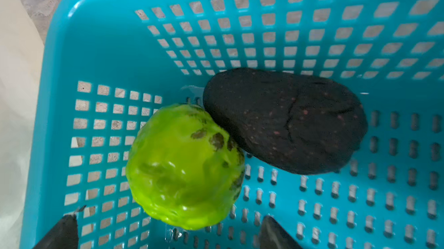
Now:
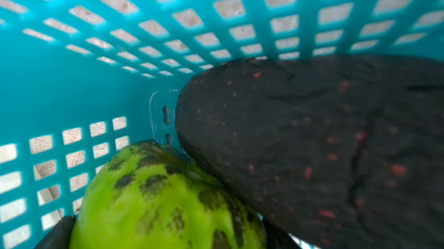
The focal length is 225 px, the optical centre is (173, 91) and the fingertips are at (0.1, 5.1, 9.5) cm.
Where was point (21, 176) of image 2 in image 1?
[107, 105]
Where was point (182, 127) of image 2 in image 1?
[209, 96]
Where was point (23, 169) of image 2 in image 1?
[109, 101]
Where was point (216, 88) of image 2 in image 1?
[232, 77]
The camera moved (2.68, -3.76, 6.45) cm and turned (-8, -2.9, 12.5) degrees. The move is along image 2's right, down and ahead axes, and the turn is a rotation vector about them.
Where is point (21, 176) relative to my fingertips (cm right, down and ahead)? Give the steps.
Match in image 1: (107, 105)
Lens distortion: small
With the camera's turn undone = (107, 105) rotated by (8, 2.9, -12.5) degrees = (120, 86)
Parallax in x = 120 - 21 = 99 px
Pixels from centre = 120 - 173 = -53 px
Depth = (focal length * move right - pixels from centre * move ahead) / parallax = (225 * 2.68 - (-53) * 6.45) / 99 = (603 - (-341.85)) / 99 = 944.85 / 99 = 9.5 cm
Right of the camera ~ -6.4 cm
Down from the camera ~ 3.4 cm
From the fingertips = (right, down, depth) - fingertips = (-6.4, 3.4, 9.5) - (0.1, 5.1, 9.5) = (-6.5, -1.7, 0.0) cm
Between the fingers? no
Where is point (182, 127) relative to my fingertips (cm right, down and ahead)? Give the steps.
Match in image 1: (209, 96)
Lens distortion: small
With the camera's turn undone = (209, 96) rotated by (8, 2.9, -12.5) degrees = (218, 55)
Parallax in y = 55 - 127 = -72 px
Pixels from centre = 55 - 91 = -36 px
Depth = (focal length * move down - pixels from centre * move ahead) / parallax = (225 * (-3.76) - (-36) * 6.45) / (-72) = (-846 - (-232.2)) / (-72) = -613.8 / (-72) = 8.5 cm
Right of the camera = (x - centre x) * depth / focal length = (182 - 173) * 8.5 / 225 = 0.3 cm
Down from the camera = (y - centre y) * depth / focal length = (127 - 91) * 8.5 / 225 = 1.4 cm
From the fingertips = (right, down, depth) - fingertips = (0.3, 1.4, 8.5) - (0.1, 5.1, 9.5) = (0.2, -3.7, -1.0) cm
Between the fingers? no
